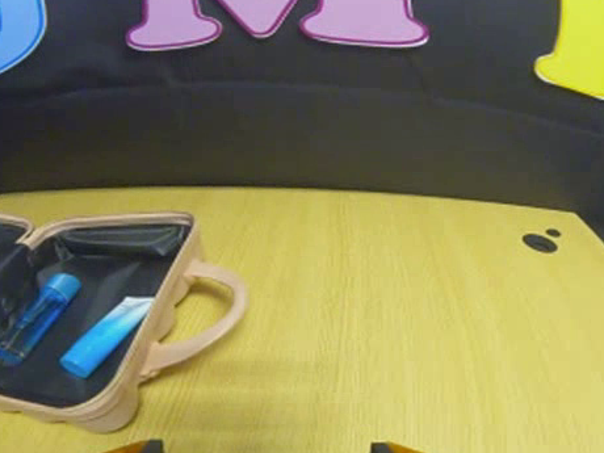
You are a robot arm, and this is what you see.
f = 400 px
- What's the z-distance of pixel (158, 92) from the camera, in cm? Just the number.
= 51.2
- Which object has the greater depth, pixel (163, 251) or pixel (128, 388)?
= pixel (163, 251)
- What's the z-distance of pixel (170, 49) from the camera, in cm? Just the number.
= 45.7
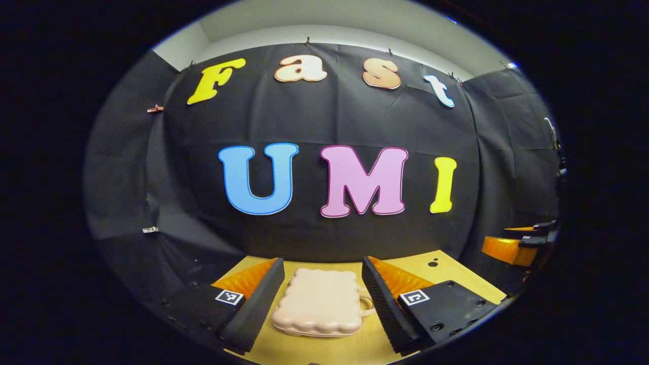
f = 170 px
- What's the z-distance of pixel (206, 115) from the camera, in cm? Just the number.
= 56.1
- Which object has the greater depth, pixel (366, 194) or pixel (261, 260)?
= pixel (261, 260)
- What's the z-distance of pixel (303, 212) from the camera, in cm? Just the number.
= 64.9
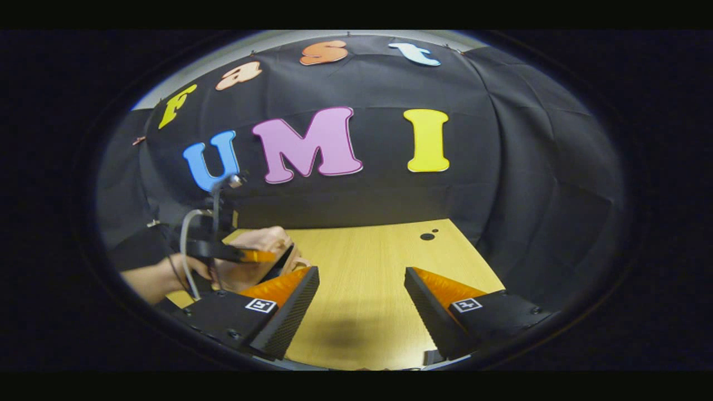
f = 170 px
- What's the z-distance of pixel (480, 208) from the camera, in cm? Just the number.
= 64.5
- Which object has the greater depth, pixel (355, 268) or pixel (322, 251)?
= pixel (322, 251)
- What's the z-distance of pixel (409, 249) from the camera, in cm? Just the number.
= 55.0
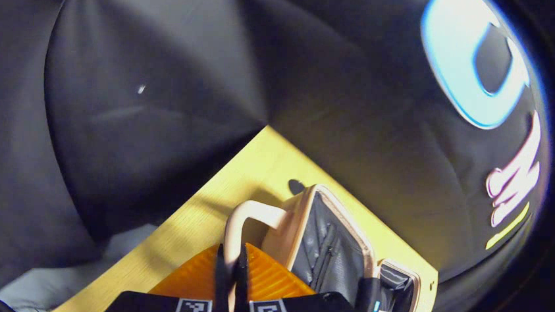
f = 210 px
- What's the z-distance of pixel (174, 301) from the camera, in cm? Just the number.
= 5.8
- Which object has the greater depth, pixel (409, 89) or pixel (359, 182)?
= pixel (359, 182)
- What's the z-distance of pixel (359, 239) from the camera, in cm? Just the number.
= 30.0
